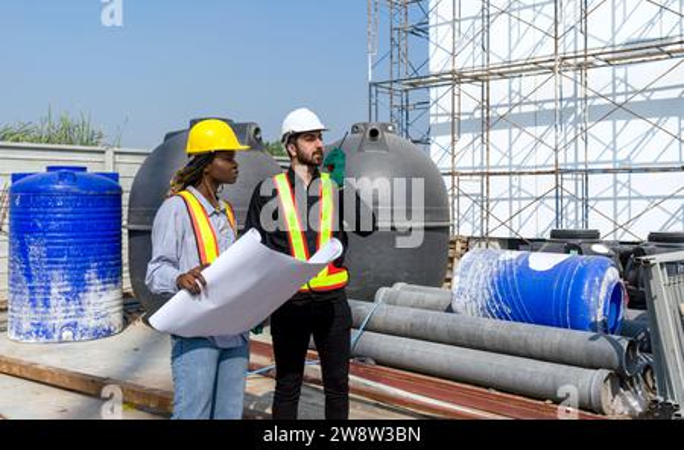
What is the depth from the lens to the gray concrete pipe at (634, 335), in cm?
531.6
